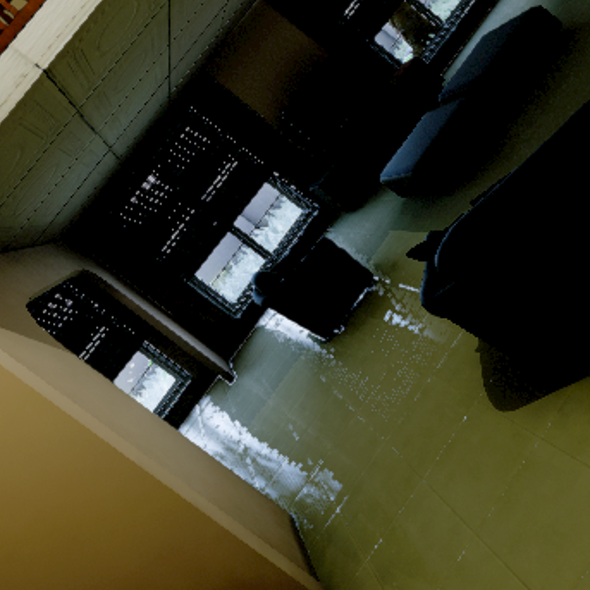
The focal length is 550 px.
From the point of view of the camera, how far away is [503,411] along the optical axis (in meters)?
3.00

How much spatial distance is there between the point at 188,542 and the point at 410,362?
1855mm

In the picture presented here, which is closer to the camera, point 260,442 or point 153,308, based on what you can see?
point 260,442

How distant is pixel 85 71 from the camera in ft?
9.69

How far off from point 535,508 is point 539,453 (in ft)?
0.79

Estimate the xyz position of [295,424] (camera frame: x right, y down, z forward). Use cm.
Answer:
(-4, 103, 488)

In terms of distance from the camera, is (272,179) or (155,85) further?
(272,179)

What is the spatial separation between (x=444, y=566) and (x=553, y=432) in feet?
2.47

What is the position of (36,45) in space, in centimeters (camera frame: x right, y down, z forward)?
(-125, -121, 238)

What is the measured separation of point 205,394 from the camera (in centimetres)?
782

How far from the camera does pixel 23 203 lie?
151 inches

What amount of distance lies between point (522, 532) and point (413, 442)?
37.1 inches

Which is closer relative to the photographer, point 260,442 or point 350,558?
point 350,558

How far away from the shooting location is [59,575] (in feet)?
9.08

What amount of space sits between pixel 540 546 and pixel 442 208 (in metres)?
3.17

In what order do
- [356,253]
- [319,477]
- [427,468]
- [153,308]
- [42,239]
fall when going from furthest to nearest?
1. [153,308]
2. [356,253]
3. [42,239]
4. [319,477]
5. [427,468]

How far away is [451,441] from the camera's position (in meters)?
3.18

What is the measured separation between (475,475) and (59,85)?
289 centimetres

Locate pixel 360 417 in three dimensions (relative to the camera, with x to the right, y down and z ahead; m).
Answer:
(0.42, 0.80, 4.08)

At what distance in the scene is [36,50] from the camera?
2.38 m

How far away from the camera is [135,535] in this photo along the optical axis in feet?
9.27

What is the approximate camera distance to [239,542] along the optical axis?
2.95 metres

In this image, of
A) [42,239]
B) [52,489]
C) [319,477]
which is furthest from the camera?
[42,239]
